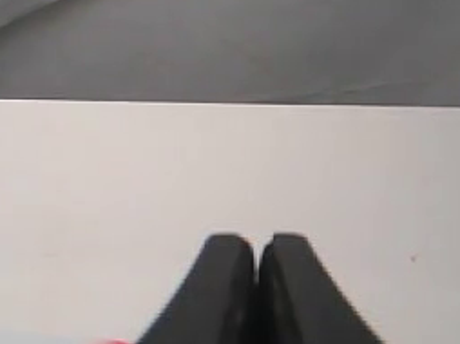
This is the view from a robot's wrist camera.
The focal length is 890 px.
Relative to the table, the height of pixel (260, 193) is 0 mm.
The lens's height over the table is 294 mm.
